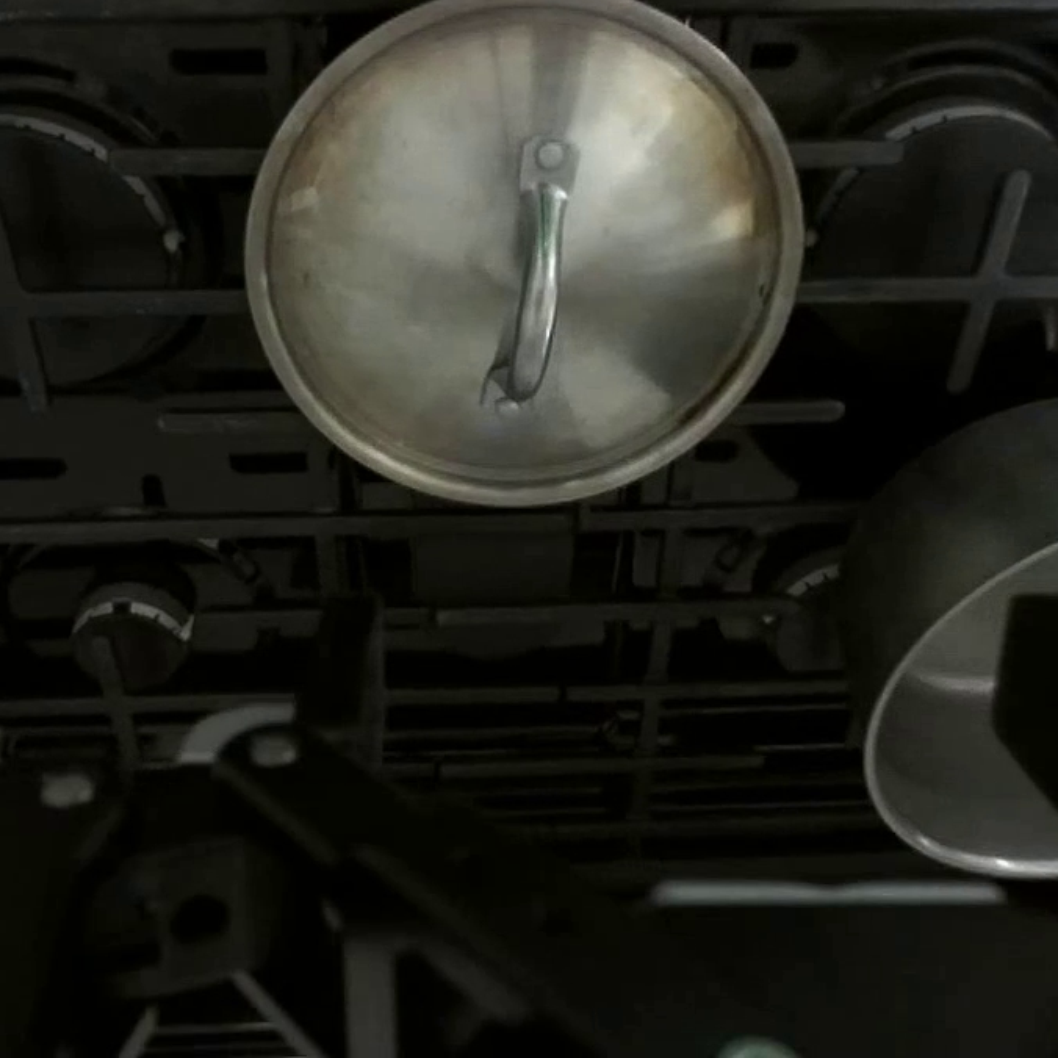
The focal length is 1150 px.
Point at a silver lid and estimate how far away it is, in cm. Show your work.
Location: (528, 210)
Edge pixels: (283, 124), (763, 364)
Size in the image = √((763 - 283)² + (364 - 124)²) = 537 px
Physical size ≈ 17.9 cm
Distance from the camera = focal length · physical size / size in the image = 1150 · 17.9 / 537 = 38.3 cm
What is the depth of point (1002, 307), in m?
0.43
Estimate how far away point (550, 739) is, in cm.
56.4
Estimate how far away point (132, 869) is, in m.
0.11
